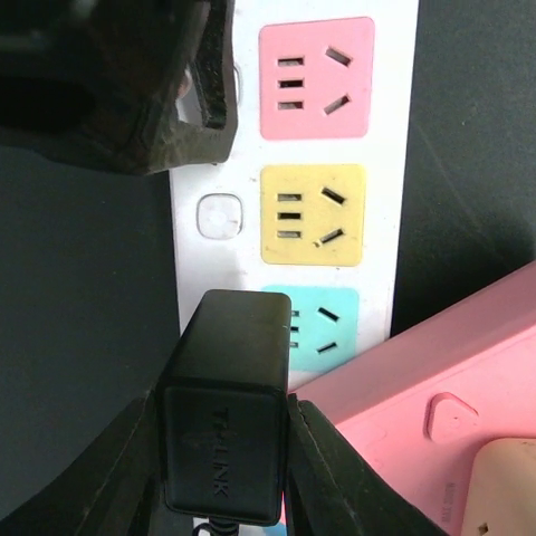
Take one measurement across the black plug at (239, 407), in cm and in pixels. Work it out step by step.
Real size ≈ 2.6 cm
Edge pixels: (159, 405), (285, 409)
Size in pixels = sqrt((285 - 159)^2 + (409 - 405)^2) = 126 px
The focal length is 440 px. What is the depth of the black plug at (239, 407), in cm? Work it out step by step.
Distance = focal length * real size / size in pixels = 440 * 2.6 / 126 = 9.1 cm
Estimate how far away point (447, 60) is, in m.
0.148
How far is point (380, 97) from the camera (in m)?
0.129
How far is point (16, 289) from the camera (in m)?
0.217
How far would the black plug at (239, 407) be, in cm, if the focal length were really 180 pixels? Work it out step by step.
Distance = focal length * real size / size in pixels = 180 * 2.6 / 126 = 3.7 cm
